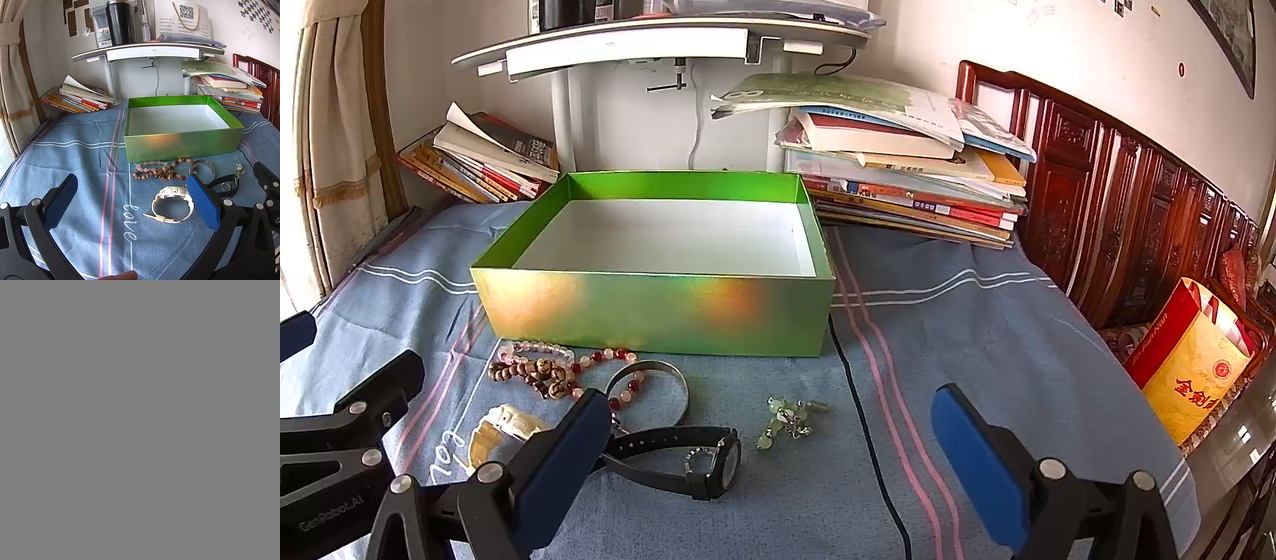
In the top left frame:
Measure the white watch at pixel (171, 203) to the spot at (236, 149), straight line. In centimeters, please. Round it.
23 centimeters
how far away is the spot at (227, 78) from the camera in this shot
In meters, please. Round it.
0.36 meters
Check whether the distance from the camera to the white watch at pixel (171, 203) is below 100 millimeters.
no
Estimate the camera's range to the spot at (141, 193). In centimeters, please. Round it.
23 centimeters
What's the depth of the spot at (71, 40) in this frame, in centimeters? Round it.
43 centimeters
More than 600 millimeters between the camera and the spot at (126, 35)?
no
